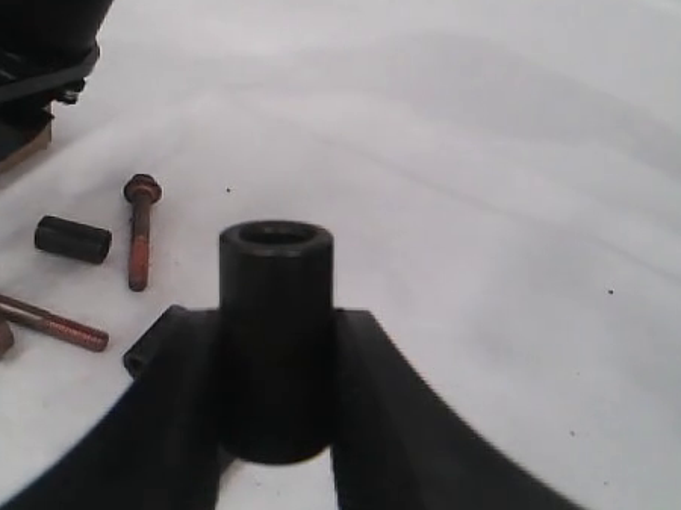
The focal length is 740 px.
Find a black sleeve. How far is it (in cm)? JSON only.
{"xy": [277, 283], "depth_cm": 10.5}
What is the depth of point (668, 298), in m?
0.405
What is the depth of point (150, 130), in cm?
46.8
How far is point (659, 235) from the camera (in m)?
0.446
